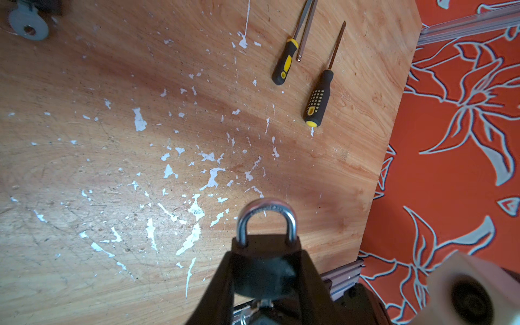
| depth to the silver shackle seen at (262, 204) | 7.5 cm |
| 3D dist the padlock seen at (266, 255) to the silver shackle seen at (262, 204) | 2.2 cm |
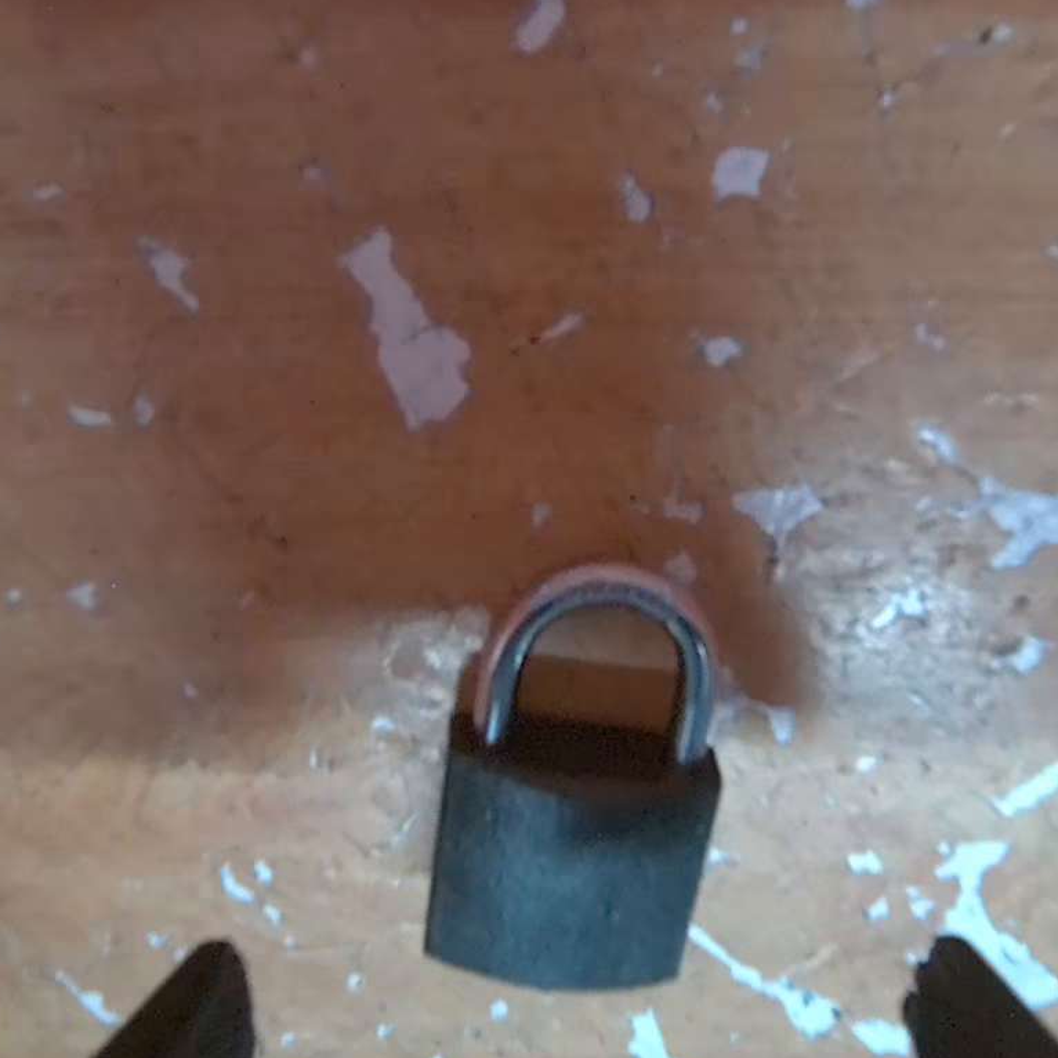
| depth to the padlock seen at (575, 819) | 10.4 cm |
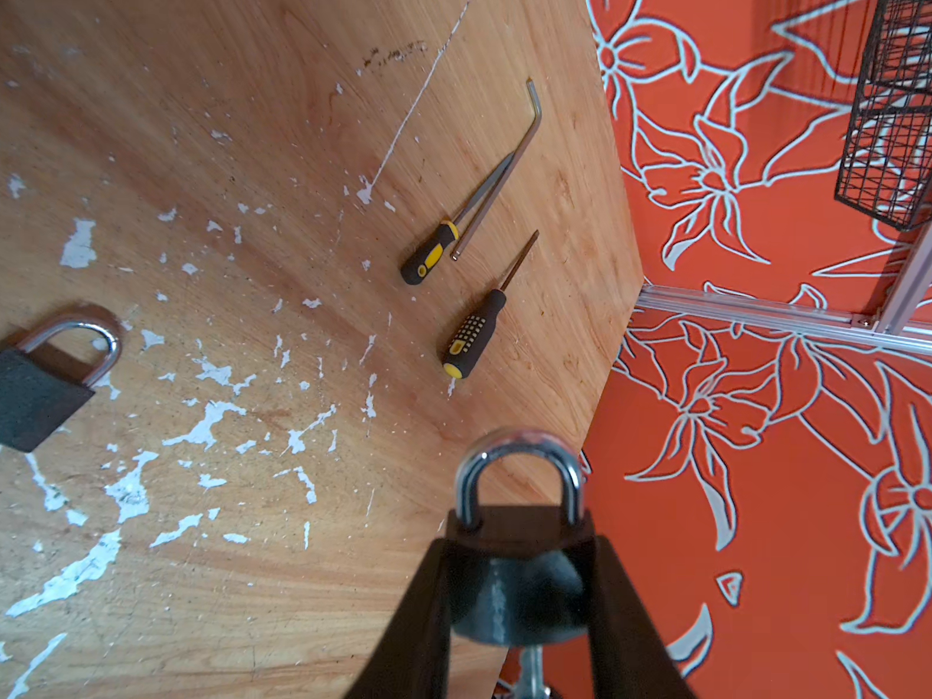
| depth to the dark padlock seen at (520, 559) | 8.1 cm |
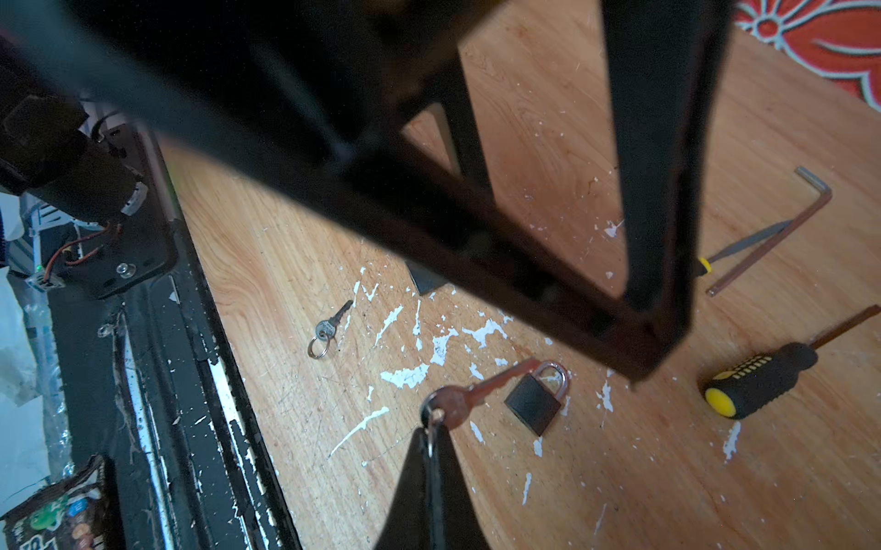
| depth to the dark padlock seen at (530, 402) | 23.2 cm |
